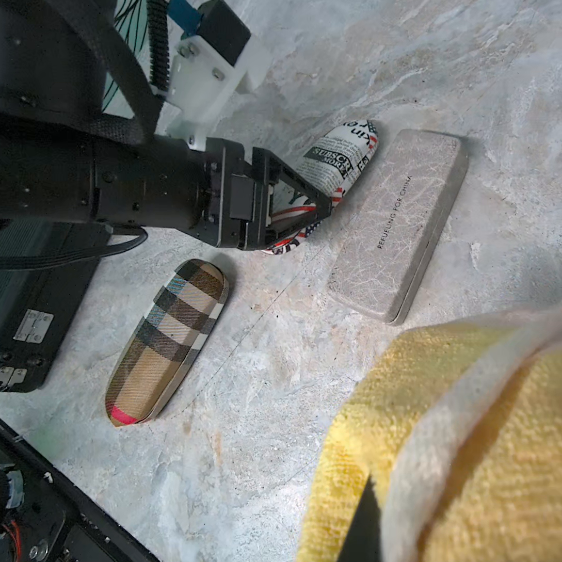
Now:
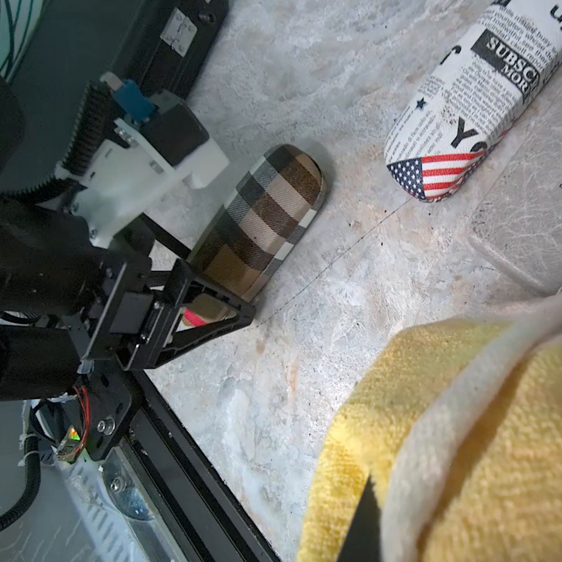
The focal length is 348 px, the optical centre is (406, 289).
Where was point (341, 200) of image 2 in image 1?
[243, 291]
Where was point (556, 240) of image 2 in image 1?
[380, 281]
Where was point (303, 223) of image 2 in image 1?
[213, 315]
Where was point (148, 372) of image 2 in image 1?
[81, 486]
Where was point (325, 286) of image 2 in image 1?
[237, 360]
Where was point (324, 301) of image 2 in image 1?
[237, 373]
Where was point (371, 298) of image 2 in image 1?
[274, 359]
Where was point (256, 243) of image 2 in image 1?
[173, 339]
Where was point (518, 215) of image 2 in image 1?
[355, 271]
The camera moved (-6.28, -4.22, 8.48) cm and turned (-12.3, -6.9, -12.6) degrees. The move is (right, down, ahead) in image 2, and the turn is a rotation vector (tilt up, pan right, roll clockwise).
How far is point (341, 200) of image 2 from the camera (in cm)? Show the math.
In image 1: (243, 291)
Lens distortion: small
With the camera's turn undone = (243, 291) rotated by (12.3, 6.9, 12.6) degrees = (299, 186)
Disparity in x = 299 - 341 = -42 px
Pixels from centre = 299 - 406 = -107 px
Depth = (focal length × move right - pixels from centre × move ahead) / disparity = (348 × (-6.28) - (-107) × 8.48) / (-42) = (-2185.44 - (-907.36)) / (-42) = -1278.08 / (-42) = 30.4 cm
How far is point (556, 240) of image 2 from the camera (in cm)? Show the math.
In image 1: (380, 281)
Lens distortion: small
With the camera's turn undone = (380, 281) rotated by (12.3, 6.9, 12.6) degrees = (432, 204)
Disparity in x = 432 - 556 = -124 px
Pixels from centre = 432 - 406 = 26 px
Depth = (focal length × move right - pixels from centre × move ahead) / disparity = (348 × (-6.28) - 26 × 8.48) / (-124) = (-2185.44 - 220.48) / (-124) = -2405.92 / (-124) = 19.4 cm
